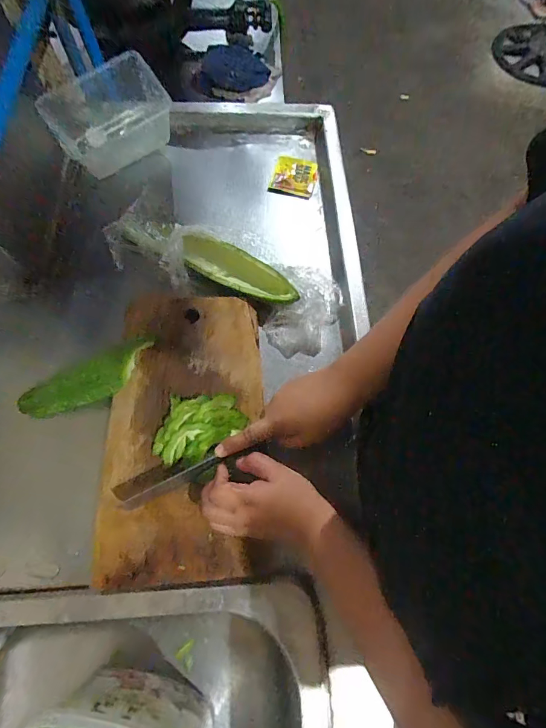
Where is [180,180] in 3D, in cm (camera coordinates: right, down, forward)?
(-15.1, -29.9, 62.6)

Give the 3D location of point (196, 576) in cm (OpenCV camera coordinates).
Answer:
(-7.8, 21.7, 39.3)

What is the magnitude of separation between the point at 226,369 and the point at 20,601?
32.2cm

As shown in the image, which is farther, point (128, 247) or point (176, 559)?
point (128, 247)

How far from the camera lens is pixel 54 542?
507 mm

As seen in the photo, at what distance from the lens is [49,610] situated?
388 millimetres

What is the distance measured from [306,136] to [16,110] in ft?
1.39

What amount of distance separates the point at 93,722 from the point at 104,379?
1.134 ft

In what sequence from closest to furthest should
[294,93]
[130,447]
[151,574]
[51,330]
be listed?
[151,574] < [130,447] < [51,330] < [294,93]

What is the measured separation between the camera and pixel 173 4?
34.37 inches

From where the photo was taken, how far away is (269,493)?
1.212 feet

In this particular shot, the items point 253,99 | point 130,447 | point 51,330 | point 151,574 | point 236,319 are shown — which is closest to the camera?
point 151,574

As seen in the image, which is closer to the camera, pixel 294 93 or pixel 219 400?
pixel 219 400

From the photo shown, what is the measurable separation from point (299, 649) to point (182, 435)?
246mm

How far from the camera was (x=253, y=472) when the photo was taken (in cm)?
38.6

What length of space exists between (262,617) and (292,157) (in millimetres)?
655

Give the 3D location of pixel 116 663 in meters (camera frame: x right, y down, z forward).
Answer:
(-0.213, 0.406, 0.521)

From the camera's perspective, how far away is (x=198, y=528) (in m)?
0.41

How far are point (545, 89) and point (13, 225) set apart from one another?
2.25 meters

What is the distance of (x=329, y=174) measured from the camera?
0.63m

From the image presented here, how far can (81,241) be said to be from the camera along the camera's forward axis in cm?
54.9

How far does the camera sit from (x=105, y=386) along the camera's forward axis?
0.47 metres

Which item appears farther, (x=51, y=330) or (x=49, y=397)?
(x=51, y=330)
